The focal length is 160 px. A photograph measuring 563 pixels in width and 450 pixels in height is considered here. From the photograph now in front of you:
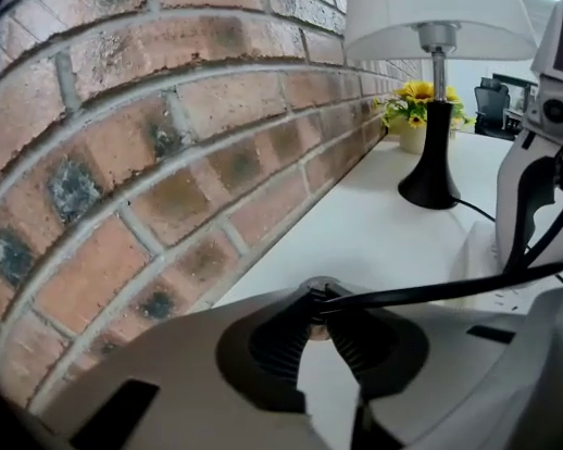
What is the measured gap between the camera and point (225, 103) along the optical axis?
117mm

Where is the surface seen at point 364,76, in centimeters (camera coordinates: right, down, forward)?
(17.6, -33.7, 25.1)

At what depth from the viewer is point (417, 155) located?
26.9 centimetres

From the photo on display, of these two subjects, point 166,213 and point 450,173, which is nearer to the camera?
point 166,213

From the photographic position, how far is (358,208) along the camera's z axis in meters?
0.209

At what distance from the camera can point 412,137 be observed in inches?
10.38

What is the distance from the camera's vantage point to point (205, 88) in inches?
4.00

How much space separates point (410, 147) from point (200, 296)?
18.45 inches

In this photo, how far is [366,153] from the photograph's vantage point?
0.345 m

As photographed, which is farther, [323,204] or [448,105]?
[323,204]

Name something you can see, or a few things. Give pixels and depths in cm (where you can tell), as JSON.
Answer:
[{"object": "brick wall", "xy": [150, 107]}, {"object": "lamp", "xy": [428, 176], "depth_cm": 15.6}, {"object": "sunflowers", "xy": [415, 96], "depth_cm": 20.0}, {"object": "black cord", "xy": [442, 289]}]

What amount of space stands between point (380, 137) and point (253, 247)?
481 millimetres

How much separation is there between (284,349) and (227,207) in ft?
0.404

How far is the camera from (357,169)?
29.4 centimetres

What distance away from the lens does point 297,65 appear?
143 mm

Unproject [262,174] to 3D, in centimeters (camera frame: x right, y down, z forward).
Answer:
(-2.1, -5.3, 17.0)

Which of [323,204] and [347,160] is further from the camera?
[347,160]

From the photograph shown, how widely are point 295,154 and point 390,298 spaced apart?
0.180 meters
